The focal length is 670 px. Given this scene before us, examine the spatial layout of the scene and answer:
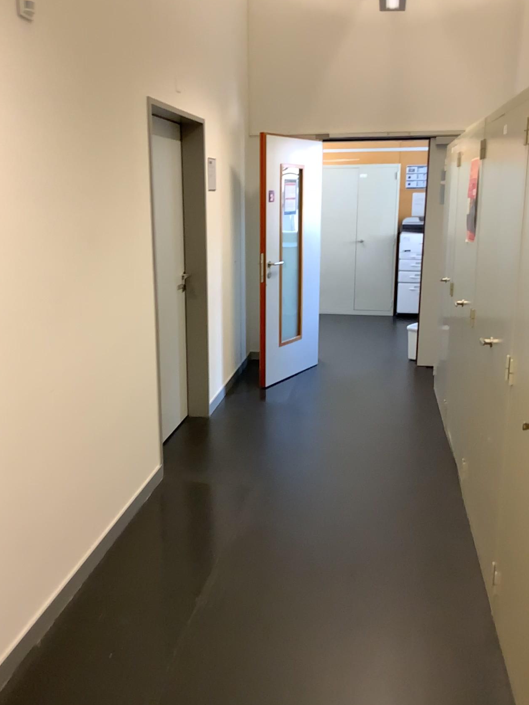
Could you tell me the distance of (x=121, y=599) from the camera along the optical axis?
264 cm

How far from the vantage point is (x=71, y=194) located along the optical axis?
2505 millimetres

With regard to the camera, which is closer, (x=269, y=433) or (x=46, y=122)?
(x=46, y=122)

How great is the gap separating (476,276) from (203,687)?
1830mm

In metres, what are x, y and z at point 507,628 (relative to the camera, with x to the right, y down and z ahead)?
(0.75, 0.85, 2.09)

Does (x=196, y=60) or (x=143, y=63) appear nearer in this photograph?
(x=143, y=63)

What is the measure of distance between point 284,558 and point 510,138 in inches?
75.3

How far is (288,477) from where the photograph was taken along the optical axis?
3736mm

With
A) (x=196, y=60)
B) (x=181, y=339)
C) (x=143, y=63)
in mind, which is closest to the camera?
(x=143, y=63)

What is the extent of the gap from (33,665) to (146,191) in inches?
85.8

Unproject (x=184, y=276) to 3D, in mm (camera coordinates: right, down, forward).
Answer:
(-543, -516, 4508)

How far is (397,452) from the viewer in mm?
4064

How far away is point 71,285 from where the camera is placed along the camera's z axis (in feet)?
8.37

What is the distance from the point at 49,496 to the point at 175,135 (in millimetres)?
2617

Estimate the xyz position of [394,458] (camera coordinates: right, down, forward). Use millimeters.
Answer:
(771, 627, 3973)

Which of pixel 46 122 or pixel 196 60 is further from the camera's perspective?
pixel 196 60

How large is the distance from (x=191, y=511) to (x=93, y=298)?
1.22 m

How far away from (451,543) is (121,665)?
1.54 metres

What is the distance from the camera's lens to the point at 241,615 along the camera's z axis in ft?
8.32

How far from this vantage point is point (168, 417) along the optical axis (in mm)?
4458

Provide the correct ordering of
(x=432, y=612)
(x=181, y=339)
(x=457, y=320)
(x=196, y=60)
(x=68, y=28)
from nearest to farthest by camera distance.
(x=68, y=28) < (x=432, y=612) < (x=457, y=320) < (x=196, y=60) < (x=181, y=339)

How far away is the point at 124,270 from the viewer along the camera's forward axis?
10.3ft

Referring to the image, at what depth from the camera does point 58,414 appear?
8.21 ft
